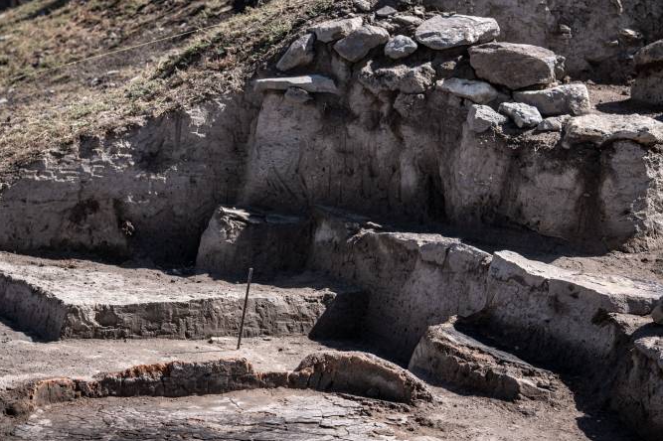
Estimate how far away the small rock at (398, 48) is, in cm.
970.3
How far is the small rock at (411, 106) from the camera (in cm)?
956.2
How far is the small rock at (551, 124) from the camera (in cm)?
891.4
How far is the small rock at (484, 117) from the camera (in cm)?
904.7
